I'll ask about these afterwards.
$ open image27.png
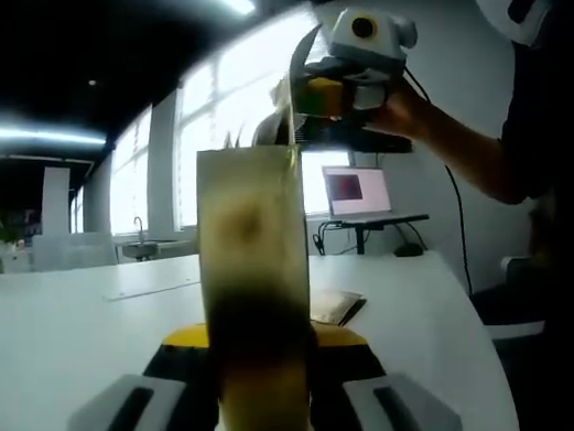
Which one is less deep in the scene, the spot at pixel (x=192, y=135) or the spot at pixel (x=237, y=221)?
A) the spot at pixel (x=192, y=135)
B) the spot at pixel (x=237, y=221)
B
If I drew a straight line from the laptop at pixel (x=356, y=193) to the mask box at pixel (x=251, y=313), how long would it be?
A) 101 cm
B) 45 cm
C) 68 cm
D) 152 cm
A
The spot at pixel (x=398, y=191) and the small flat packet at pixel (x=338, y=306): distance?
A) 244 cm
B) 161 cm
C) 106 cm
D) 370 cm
C
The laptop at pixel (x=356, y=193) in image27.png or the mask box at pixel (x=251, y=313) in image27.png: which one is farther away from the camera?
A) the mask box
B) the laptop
B
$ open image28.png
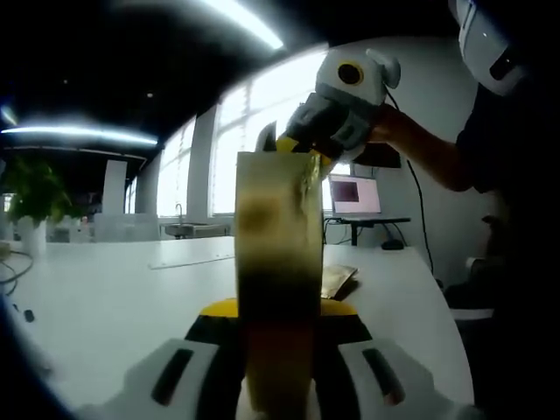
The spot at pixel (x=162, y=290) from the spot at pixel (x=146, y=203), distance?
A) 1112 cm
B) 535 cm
B
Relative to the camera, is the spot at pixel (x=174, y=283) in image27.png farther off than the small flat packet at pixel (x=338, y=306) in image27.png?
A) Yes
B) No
A
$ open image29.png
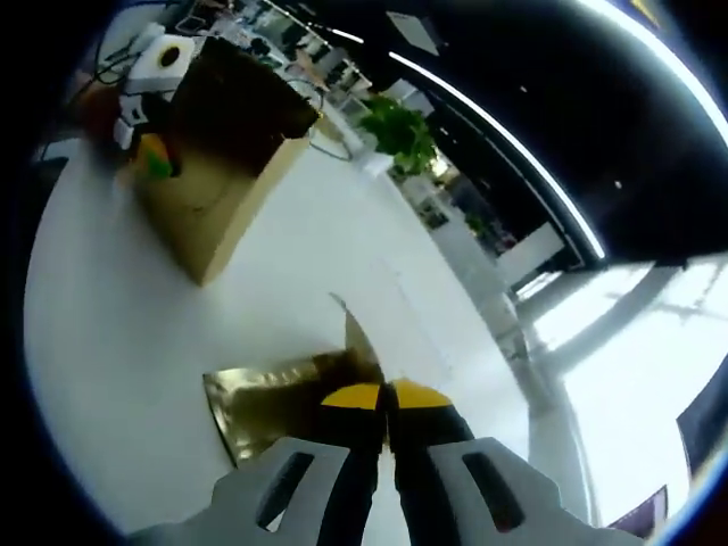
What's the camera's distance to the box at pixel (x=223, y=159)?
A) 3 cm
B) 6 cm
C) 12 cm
C
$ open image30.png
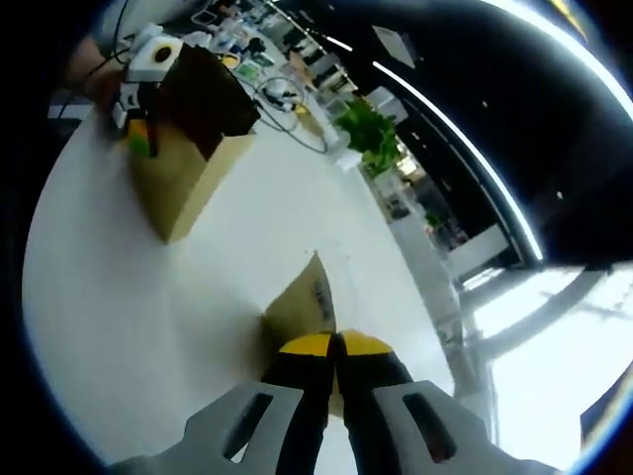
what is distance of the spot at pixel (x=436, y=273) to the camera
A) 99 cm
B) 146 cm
A
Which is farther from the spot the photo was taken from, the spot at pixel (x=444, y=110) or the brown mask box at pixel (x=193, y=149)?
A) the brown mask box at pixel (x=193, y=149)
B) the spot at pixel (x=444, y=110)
B
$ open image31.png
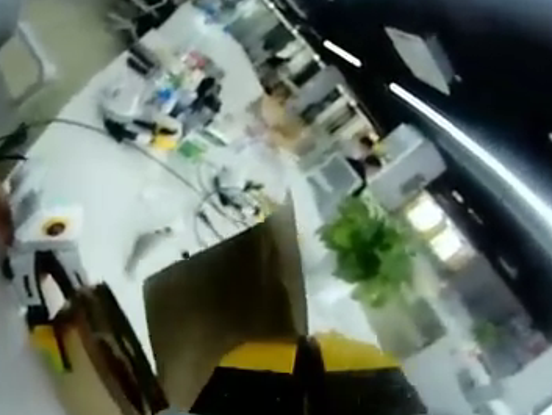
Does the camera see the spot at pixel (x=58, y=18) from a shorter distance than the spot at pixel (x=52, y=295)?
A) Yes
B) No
B
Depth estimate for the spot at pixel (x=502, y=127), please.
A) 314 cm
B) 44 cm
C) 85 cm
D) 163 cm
A
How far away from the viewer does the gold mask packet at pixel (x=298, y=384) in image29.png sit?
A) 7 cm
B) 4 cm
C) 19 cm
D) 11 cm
C
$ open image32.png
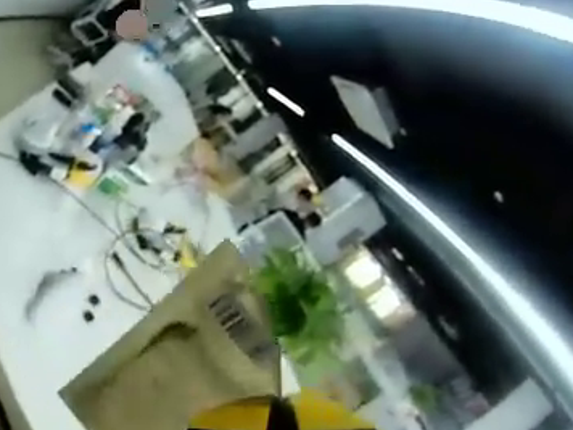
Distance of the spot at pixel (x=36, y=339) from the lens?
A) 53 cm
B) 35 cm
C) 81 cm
B
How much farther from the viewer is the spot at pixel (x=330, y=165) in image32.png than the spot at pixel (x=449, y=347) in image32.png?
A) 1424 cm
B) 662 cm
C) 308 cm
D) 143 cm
D
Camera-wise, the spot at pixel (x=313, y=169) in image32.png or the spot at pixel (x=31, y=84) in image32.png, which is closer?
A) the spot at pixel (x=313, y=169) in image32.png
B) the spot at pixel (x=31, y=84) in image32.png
B
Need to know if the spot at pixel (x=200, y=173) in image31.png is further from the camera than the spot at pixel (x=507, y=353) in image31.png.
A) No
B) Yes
A
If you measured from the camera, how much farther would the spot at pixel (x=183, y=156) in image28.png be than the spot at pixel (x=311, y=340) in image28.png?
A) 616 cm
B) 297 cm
B
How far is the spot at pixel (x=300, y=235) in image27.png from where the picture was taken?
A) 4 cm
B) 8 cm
B
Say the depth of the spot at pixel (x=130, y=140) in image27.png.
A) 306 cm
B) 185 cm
A
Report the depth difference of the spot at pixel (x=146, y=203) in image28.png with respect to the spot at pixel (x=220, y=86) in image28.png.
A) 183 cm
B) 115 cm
A
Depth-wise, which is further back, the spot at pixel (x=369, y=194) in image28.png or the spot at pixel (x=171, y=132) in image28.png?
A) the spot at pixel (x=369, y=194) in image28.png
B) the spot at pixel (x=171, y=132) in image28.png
B
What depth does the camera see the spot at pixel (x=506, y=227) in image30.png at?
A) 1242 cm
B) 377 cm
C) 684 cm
B
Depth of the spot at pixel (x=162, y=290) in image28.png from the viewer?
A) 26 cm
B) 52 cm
A
